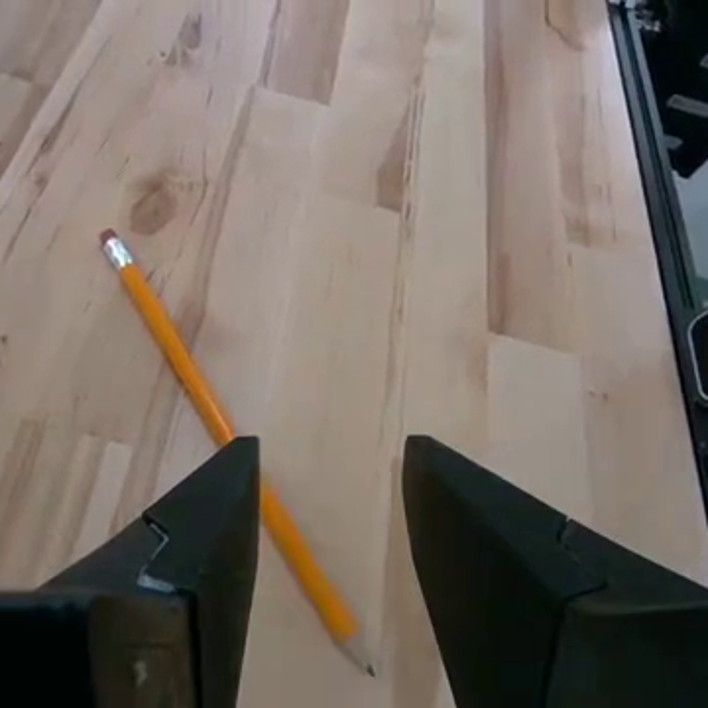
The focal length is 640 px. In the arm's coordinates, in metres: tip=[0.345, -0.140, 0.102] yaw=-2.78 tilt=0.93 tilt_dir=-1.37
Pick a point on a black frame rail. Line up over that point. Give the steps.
Black frame rail: at (655, 217)
Where the gripper would land: (246, 608)
Error right in the image ~ 0.216 m
Error up in the image ~ 0.205 m
Image right, in the arm's axes = (cos(yaw), sin(yaw)) = (cos(-2.78), sin(-2.78)) = (-0.935, -0.354)
Image up, in the arm's axes = (-sin(yaw), cos(yaw)) = (0.354, -0.935)
Move = error right * image right + error up * image up = 0.216 * (-0.935, -0.354) + 0.205 * (0.354, -0.935) = (-0.129, -0.268) m
Goal = tip + move = (0.345, -0.140) + (-0.129, -0.268) = (0.216, -0.408) m
Length of the move = sqrt((-0.129)**2 + (-0.268)**2) = 0.297 m
Lined up before the move (within 0.02 m)? 0.297 >= 0.02, so no
